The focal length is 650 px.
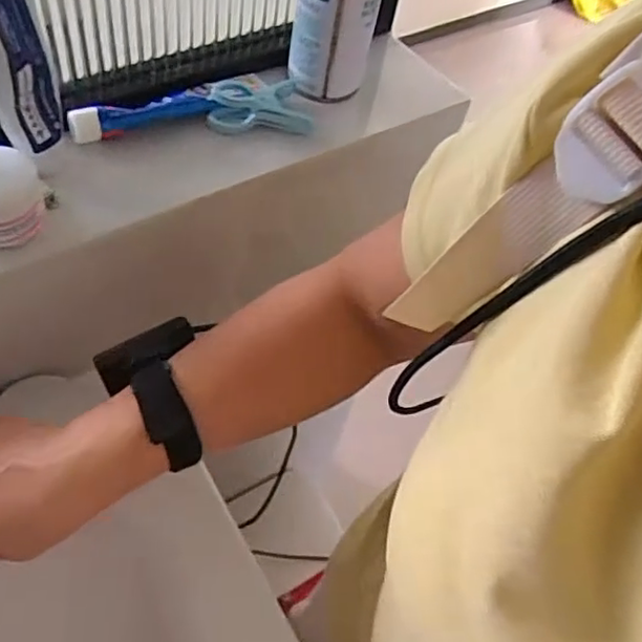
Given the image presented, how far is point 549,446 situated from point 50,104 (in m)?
0.382

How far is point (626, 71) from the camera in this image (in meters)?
0.204

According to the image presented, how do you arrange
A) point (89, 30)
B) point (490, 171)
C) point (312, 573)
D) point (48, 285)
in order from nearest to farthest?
point (490, 171)
point (48, 285)
point (89, 30)
point (312, 573)

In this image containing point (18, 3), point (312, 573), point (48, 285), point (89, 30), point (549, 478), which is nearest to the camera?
point (549, 478)

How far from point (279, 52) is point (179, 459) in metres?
0.348

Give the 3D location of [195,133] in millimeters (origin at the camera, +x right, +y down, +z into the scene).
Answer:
(-101, -151, 500)

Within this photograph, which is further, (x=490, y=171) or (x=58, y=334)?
(x=58, y=334)

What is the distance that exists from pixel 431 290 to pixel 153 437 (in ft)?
0.632

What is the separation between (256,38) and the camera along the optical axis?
0.538 metres

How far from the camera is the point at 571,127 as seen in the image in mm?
216

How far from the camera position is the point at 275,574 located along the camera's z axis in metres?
0.978

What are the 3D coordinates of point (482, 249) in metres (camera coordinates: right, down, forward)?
(0.060, -0.028, 0.256)

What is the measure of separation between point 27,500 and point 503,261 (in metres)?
0.297

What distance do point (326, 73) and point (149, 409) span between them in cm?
30.6

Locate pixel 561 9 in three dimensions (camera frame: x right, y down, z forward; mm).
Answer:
(786, -1031, 2155)

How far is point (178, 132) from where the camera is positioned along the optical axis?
1.624ft

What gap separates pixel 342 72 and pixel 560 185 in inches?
13.18

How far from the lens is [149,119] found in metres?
0.479

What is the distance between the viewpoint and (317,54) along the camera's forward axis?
0.498m

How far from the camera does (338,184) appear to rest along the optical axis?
0.534 meters

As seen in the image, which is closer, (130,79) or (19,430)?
(19,430)

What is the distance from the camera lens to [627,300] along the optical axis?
20.8 centimetres

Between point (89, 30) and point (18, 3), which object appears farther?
point (89, 30)
